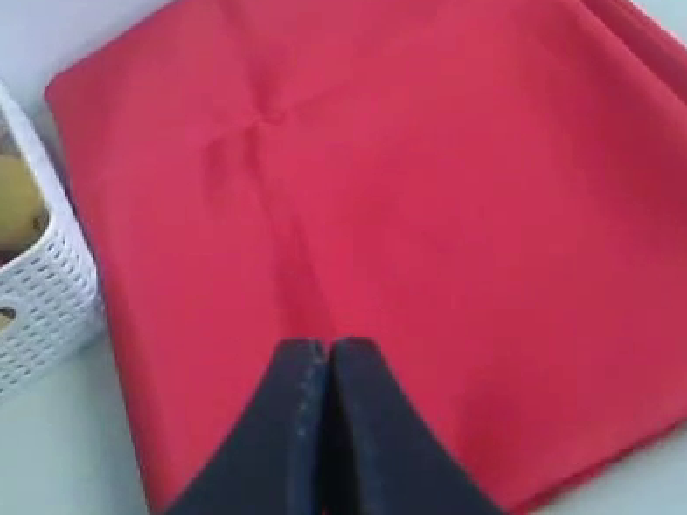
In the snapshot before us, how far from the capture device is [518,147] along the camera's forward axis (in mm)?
453

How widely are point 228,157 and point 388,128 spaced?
97 millimetres

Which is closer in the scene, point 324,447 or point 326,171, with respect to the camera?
point 324,447

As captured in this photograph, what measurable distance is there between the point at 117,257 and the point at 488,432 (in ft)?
0.733

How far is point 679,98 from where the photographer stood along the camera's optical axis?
1.412 ft

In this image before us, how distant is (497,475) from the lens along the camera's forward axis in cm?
37.5

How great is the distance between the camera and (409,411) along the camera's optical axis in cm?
9.8

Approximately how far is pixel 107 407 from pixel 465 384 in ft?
0.619

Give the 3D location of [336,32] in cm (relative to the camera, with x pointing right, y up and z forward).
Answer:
(-0.4, 14.0, 52.6)

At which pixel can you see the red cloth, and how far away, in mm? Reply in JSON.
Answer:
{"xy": [465, 163], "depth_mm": 458}

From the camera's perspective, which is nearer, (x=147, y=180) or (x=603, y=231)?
(x=603, y=231)

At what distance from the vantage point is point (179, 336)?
1.462 ft

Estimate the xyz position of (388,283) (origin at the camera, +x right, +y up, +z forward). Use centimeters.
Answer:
(2.3, -1.3, 43.6)

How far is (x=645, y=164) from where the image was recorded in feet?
1.380

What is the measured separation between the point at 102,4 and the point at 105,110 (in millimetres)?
67

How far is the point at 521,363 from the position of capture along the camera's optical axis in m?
0.395

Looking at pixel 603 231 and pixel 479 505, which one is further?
pixel 603 231

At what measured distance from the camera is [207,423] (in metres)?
0.419
